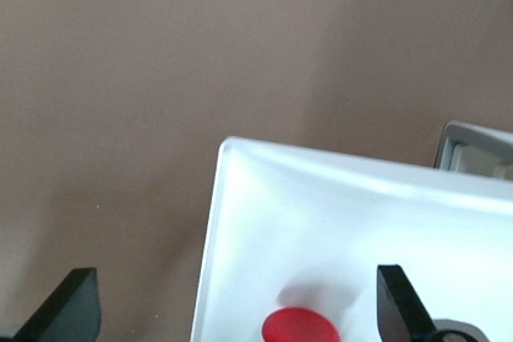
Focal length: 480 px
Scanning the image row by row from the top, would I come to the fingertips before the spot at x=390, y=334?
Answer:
yes
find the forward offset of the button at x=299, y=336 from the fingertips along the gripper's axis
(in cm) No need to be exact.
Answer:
6
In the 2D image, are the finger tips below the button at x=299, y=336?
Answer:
no
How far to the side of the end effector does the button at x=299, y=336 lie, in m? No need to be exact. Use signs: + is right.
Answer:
+0.03
